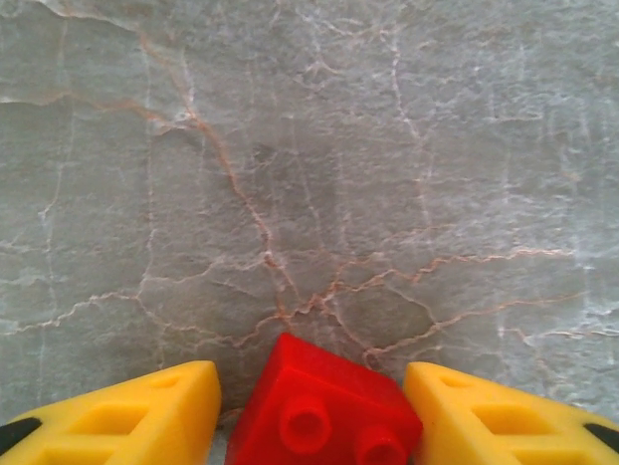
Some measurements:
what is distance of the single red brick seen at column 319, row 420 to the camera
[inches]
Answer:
2.8 inches.
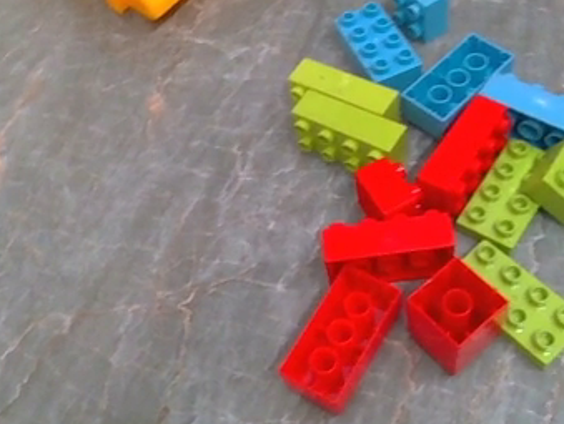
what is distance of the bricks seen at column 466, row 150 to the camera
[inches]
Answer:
13.4 inches.
